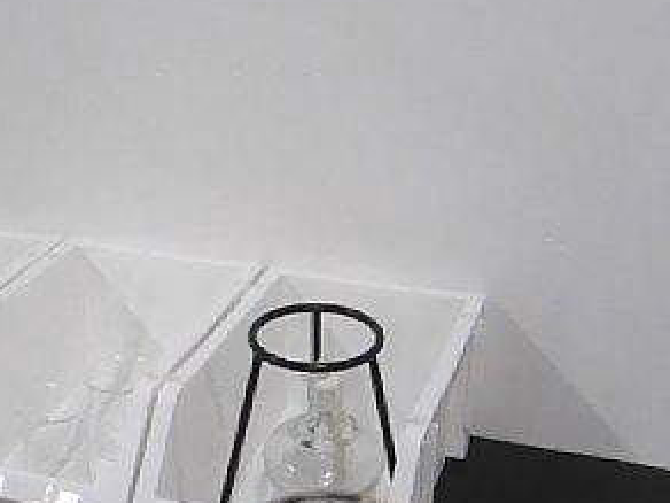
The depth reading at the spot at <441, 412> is 64.9 cm.
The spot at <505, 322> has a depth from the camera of 76.1 cm.
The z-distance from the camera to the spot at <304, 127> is 75.2 cm.
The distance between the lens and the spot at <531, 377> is 77.1 cm.
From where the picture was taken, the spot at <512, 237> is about 73.7 cm away.
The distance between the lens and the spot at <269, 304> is 75.4 cm.
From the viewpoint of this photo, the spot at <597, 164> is 70.3 cm away.
